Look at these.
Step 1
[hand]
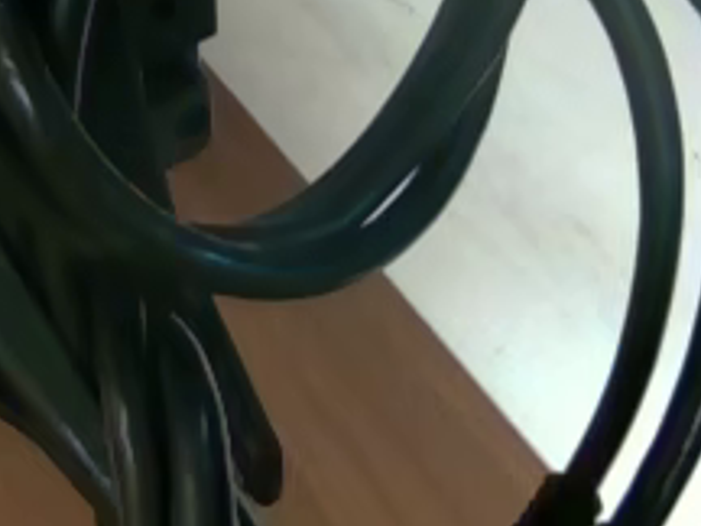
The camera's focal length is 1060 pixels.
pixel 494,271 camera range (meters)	0.667
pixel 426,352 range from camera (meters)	0.711
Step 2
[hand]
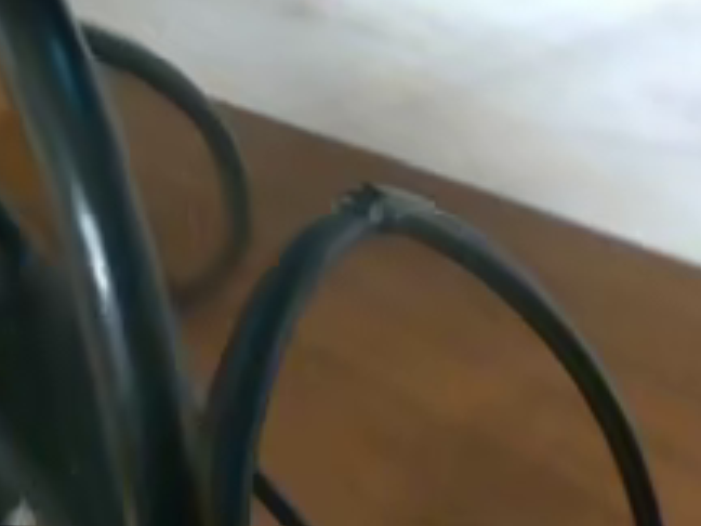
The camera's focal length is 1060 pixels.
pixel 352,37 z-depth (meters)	0.680
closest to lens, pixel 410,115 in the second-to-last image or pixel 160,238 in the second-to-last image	pixel 160,238 in the second-to-last image
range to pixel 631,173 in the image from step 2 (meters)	0.597
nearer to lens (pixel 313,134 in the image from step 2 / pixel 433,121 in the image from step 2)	pixel 433,121 in the image from step 2
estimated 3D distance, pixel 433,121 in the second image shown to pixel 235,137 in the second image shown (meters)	0.212
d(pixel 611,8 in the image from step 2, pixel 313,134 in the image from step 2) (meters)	0.332
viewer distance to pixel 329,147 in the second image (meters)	0.794
